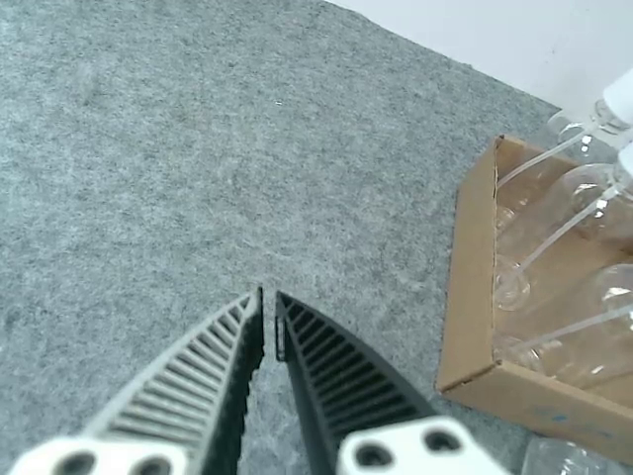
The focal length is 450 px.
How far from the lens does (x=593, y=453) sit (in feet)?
0.662

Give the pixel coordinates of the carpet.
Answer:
(149, 148)
